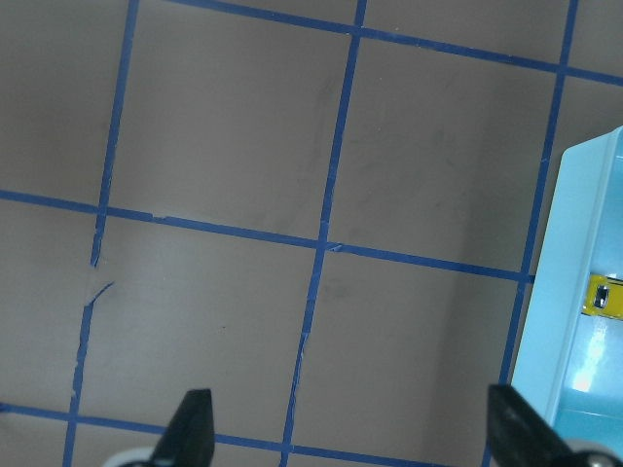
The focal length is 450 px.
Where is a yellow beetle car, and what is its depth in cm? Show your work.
Position in the image: (604, 294)
Edge pixels: (602, 315), (607, 277)
Apparent size = √((607 − 602)² + (315 − 277)²) = 38 px
True size ≈ 4.3 cm
Distance = focal length × true size / apparent size = 450 × 4.3 / 38 = 50.9 cm
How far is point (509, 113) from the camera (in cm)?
50.7
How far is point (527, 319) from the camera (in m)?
0.518
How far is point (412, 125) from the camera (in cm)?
50.5
